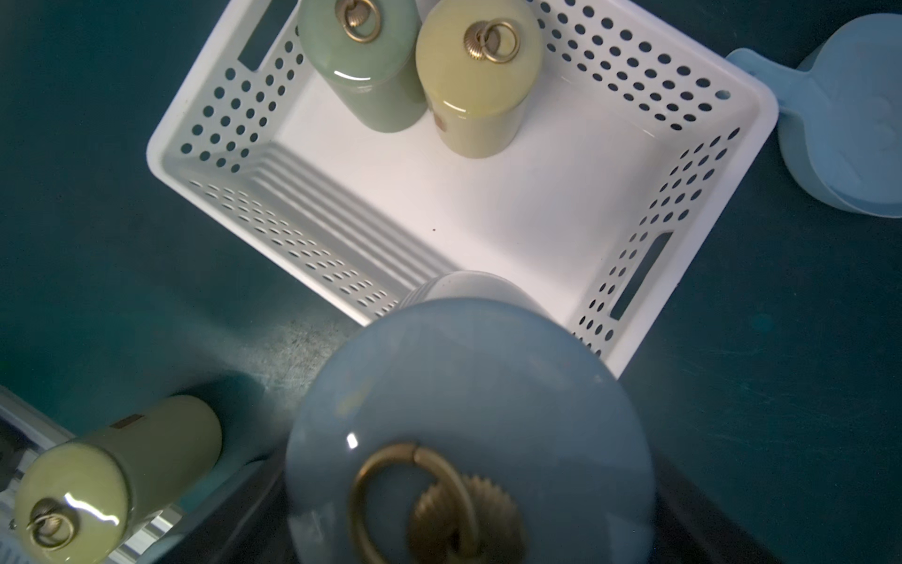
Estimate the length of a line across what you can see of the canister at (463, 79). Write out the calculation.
True size ≈ 7.1 cm
Endpoints: (421, 79), (536, 79)
Size in pixels = 536 - 421 = 115 px
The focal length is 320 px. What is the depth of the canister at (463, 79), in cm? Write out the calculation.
Depth = focal length * true size / size in pixels = 320 * 7.1 / 115 = 19.8 cm
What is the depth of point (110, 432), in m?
0.23
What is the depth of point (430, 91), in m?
0.20
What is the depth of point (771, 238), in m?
0.27
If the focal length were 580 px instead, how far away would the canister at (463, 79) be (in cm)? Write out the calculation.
Depth = focal length * true size / size in pixels = 580 * 7.1 / 115 = 35.8 cm
